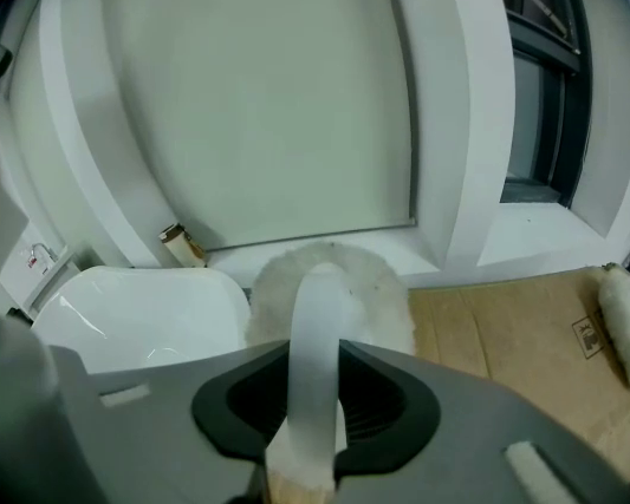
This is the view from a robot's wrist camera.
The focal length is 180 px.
Seen from the camera, point 197,190 lies at a depth of 20.1 inches.
Seen from the camera, point 341,237 lies at a depth of 21.2 inches.
Seen from the camera, point 219,189 lies at a depth of 19.7 inches.
Seen from the camera, point 297,222 lies at a depth of 21.4 inches.
Seen from the camera, point 356,224 lies at a depth of 20.5 inches.
